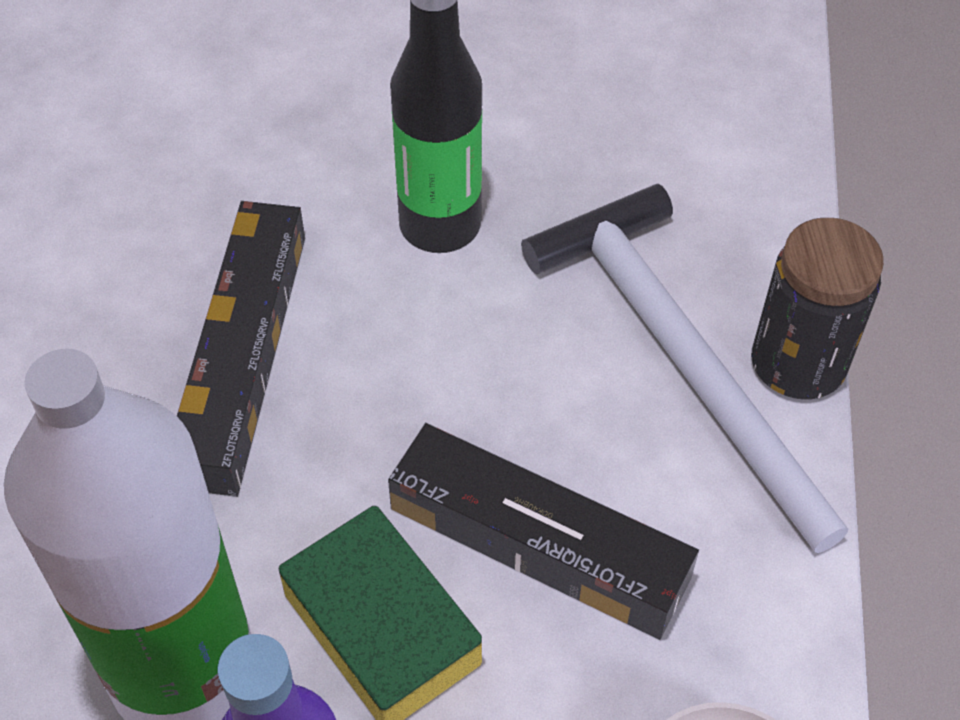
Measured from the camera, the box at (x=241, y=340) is 95.5 centimeters away.
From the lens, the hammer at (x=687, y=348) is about 96.8 centimeters away.
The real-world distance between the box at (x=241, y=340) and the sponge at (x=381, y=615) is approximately 21.9 centimeters.
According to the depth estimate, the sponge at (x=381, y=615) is 84.4 centimeters from the camera.
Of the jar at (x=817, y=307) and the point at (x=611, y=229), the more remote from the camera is the point at (x=611, y=229).
